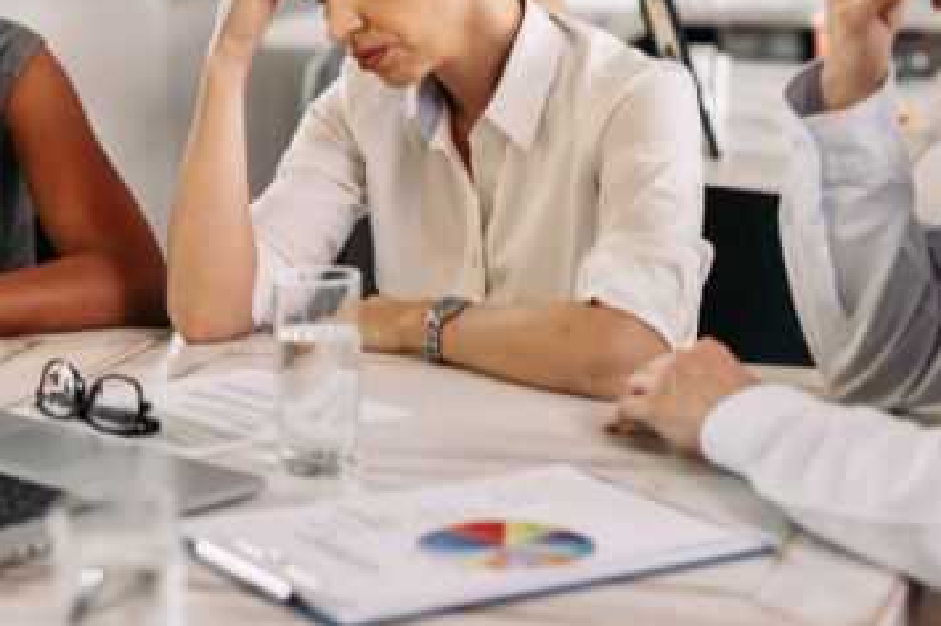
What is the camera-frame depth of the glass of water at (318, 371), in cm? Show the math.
Edges: (319, 268), (314, 477)
Physical size across the line of sight ≈ 15.8 cm
Size in pixels = √((319 - 314)² + (477 - 268)²) = 209 px
Focal length ≈ 2070 px
Depth = focal length × physical size / size in pixels = 2070 × 15.8 / 209 = 156.5 cm
